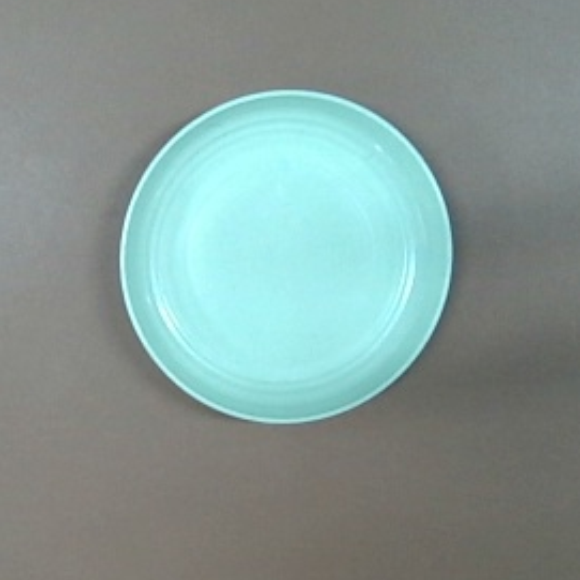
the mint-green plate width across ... 0.199m
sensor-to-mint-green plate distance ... 0.513m
